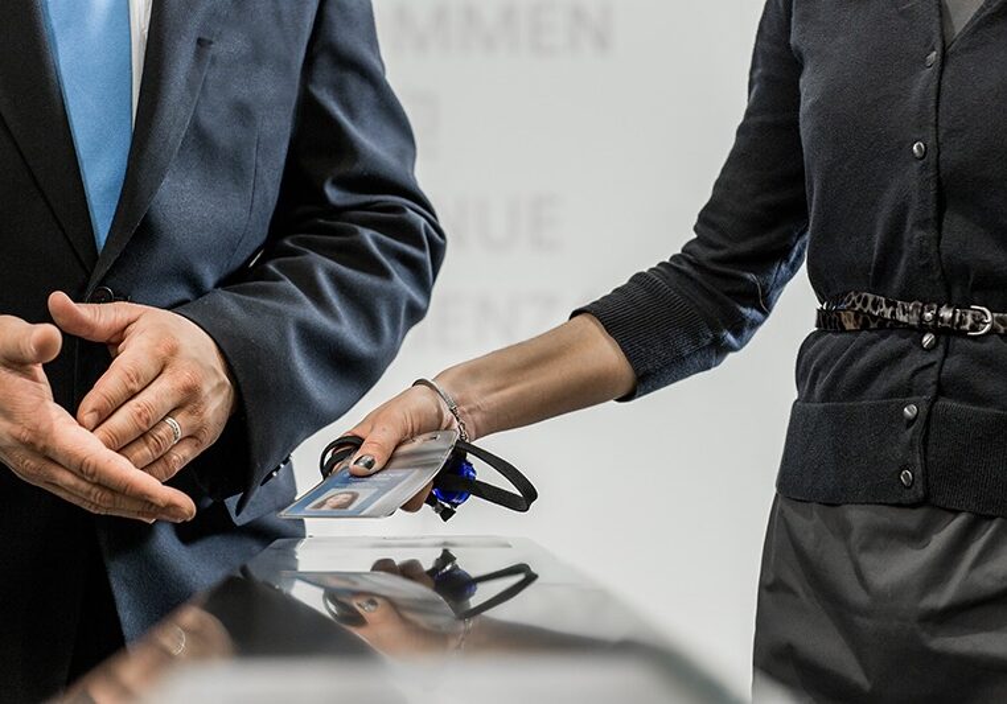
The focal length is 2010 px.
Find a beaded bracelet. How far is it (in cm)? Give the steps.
Position in the image: (448, 404)
Endpoints: (426, 379), (468, 440)
Span in pixels = √((468 - 426)² + (440 - 379)²) = 74 px
True span ≈ 5.8 cm
Distance = focal length · true span / span in pixels = 2010 · 5.8 / 74 = 157.5 cm
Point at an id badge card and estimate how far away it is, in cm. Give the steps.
Position in the image: (377, 485)
Endpoints: (280, 517), (457, 439)
Span in pixels = √((457 - 280)² + (517 - 439)²) = 193 px
True span ≈ 12.7 cm
Distance = focal length · true span / span in pixels = 2010 · 12.7 / 193 = 132.3 cm
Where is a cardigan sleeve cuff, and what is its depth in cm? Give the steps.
Position in the image: (654, 332)
Endpoints: (612, 292), (699, 371)
Span in pixels = √((699 - 612)² + (371 - 292)²) = 118 px
True span ≈ 9.5 cm
Distance = focal length · true span / span in pixels = 2010 · 9.5 / 118 = 161.8 cm
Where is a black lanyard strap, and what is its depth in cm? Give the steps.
Position in the image: (451, 480)
Endpoints: (324, 451), (535, 490)
Span in pixels = √((535 - 324)² + (490 - 451)²) = 215 px
True span ≈ 15.0 cm
Distance = focal length · true span / span in pixels = 2010 · 15.0 / 215 = 140.2 cm
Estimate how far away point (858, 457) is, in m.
1.41
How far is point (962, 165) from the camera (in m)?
1.35
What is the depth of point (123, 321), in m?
1.39
